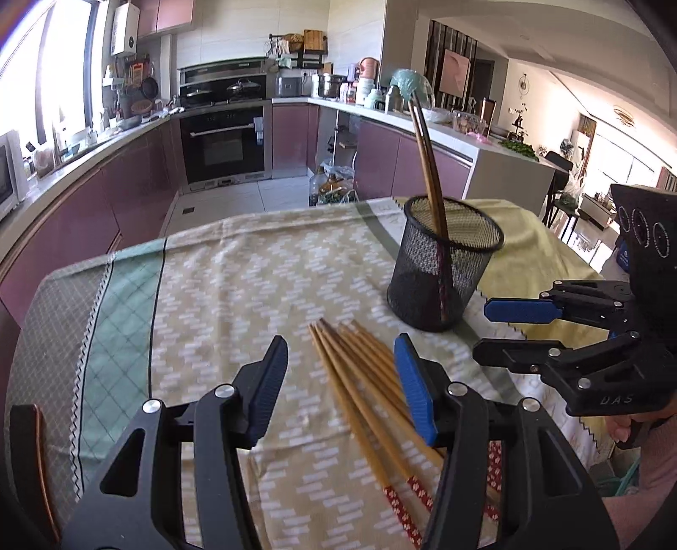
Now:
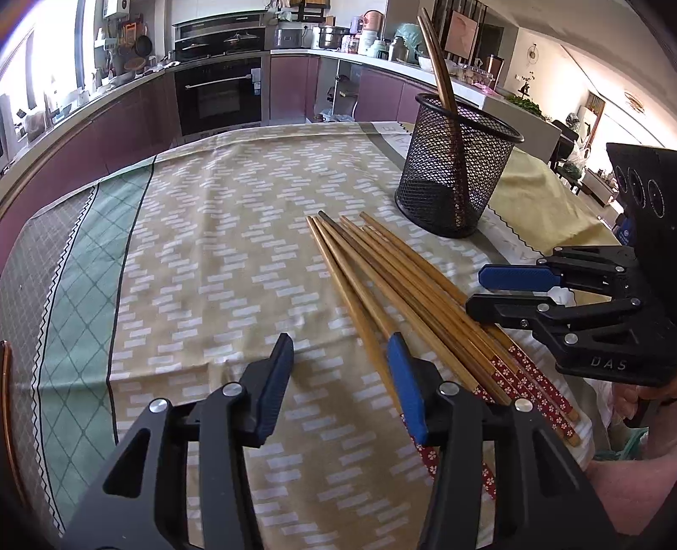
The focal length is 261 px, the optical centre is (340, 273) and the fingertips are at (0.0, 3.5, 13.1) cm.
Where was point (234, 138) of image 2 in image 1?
[239, 226]
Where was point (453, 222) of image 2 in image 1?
[438, 319]
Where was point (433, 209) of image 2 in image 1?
[420, 310]
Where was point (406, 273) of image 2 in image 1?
[391, 375]
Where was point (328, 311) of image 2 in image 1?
[327, 412]
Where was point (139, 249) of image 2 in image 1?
[163, 346]
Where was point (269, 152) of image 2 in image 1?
[272, 244]
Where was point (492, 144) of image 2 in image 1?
[474, 258]
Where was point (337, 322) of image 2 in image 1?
[335, 421]
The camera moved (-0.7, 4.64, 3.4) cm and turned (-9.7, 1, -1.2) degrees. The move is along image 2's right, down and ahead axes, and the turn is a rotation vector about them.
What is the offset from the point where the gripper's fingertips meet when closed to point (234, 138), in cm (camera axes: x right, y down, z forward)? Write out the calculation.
Match in image 1: (239, 226)
Lens distortion: too large to triangulate
Depth ≈ 26.3 cm
Right of the camera ≈ -12.7 cm
Down from the camera ≈ -16.2 cm
From the fingertips = (right, down, depth) - fingertips = (-12.7, -16.2, 26.3) - (0.0, 3.5, 13.1) = (-12.7, -19.7, 13.2) cm
Between the fingers? no
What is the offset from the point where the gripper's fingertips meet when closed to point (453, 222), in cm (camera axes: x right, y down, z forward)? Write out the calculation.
Match in image 1: (438, 319)
Lens distortion: too large to triangulate
Depth ≈ 18.9 cm
Right of the camera ≈ 8.9 cm
Down from the camera ≈ -4.1 cm
From the fingertips = (right, down, depth) - fingertips = (8.9, -4.1, 18.9) - (0.0, 3.5, 13.1) = (8.9, -7.6, 5.8) cm
Between the fingers? no
